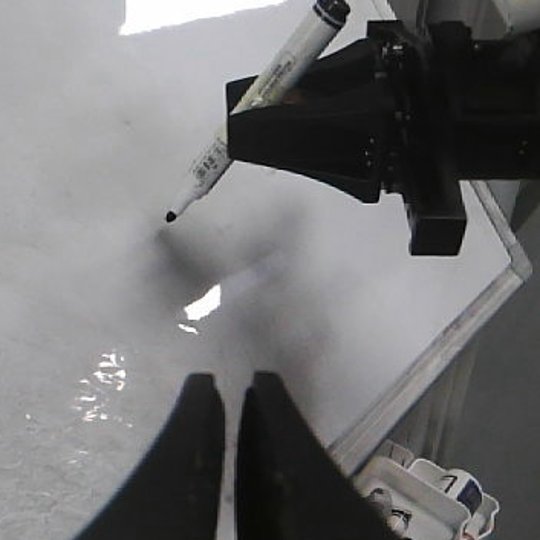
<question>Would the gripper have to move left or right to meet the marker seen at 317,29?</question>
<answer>Right.</answer>
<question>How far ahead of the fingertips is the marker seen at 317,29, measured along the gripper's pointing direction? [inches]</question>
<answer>About 8.7 inches.</answer>
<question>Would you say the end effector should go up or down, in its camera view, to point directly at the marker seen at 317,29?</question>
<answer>Up.</answer>
